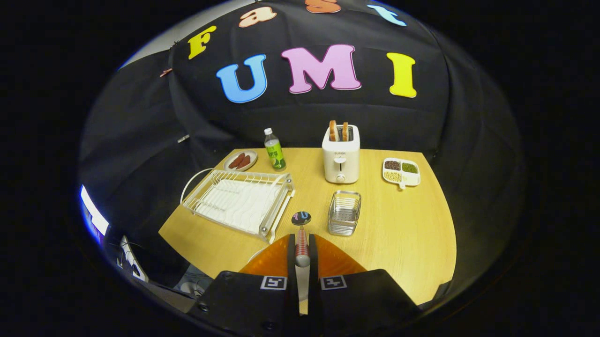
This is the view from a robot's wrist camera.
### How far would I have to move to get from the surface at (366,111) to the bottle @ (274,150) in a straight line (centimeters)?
Roughly 50.1 cm.

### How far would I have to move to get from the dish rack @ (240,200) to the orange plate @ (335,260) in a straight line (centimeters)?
Roughly 50.5 cm.

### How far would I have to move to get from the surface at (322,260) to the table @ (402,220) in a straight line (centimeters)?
Roughly 37.1 cm.

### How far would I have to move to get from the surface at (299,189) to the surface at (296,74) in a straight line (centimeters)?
Roughly 61.2 cm.

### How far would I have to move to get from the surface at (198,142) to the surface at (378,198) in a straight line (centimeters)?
Roughly 121.0 cm.

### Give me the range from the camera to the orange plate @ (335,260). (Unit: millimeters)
It's roughly 91 mm from the lens.

